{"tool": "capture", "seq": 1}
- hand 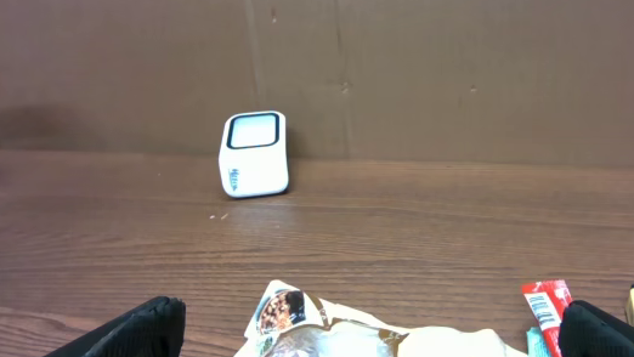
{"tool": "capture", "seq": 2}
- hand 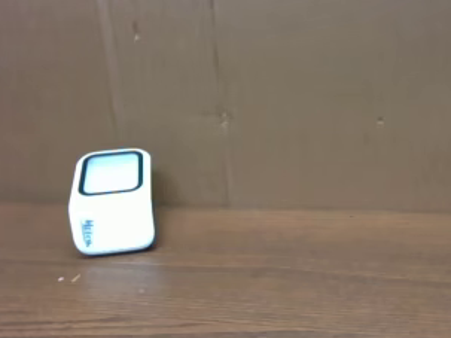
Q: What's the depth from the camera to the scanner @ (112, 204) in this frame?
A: around 524 mm
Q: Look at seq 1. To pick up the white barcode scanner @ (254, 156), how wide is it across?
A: around 90 mm
